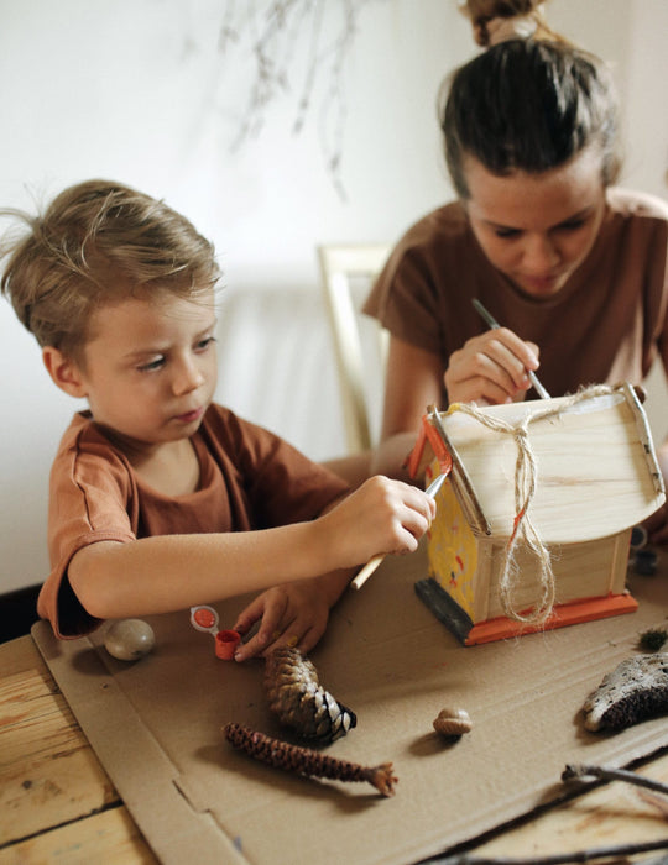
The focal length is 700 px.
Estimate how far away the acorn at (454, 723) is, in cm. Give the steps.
Opposite edges: (432, 724), (472, 724)
True size ≈ 3.1 cm
Size in pixels = 472 - 432 = 40 px
Distance from the camera = focal length * true size / size in pixels = 700 * 3.1 / 40 = 54.2 cm
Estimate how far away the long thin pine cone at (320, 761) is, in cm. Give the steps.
Opposite edges: (225, 739), (396, 783)
True size ≈ 12.8 cm
Size in pixels = sqrt((396 - 225)^2 + (783 - 739)^2) = 177 px
Distance from the camera = focal length * true size / size in pixels = 700 * 12.8 / 177 = 50.6 cm
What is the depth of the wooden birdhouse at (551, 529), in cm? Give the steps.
Opposite edges: (535, 400), (535, 631)
True size ≈ 21.7 cm
Size in pixels = 631 - 400 = 231 px
Distance from the camera = focal length * true size / size in pixels = 700 * 21.7 / 231 = 65.8 cm
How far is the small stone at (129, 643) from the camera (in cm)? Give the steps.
Opposite edges: (103, 640), (155, 640)
True size ≈ 4.9 cm
Size in pixels = 155 - 103 = 52 px
Distance from the camera = focal length * true size / size in pixels = 700 * 4.9 / 52 = 66.0 cm
